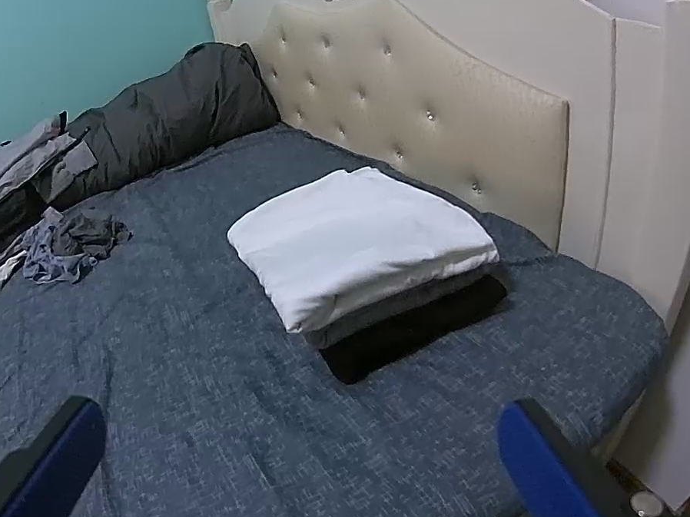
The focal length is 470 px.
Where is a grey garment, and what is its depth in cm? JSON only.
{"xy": [61, 247], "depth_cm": 85.3}
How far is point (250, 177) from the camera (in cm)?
102.9
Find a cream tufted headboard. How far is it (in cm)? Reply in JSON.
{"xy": [407, 35], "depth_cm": 66.8}
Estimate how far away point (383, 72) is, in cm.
76.2
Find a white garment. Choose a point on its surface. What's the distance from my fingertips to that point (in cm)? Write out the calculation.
Where the fingertips would meet: at (304, 392), depth ≈ 12.9 cm
White garment: at (347, 240), depth ≈ 52.2 cm
Ahead = object depth − fingertip depth = 52.2 − 12.9 = 39.3 cm
Right of the fingertips ≈ 5.1 cm
Down from the fingertips ≈ -6.1 cm
Distance = √(ahead² + right² + down²) = √(39.3² + 5.1² + (-6.1)²) = 40.1 cm
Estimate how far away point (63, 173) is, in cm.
107.1
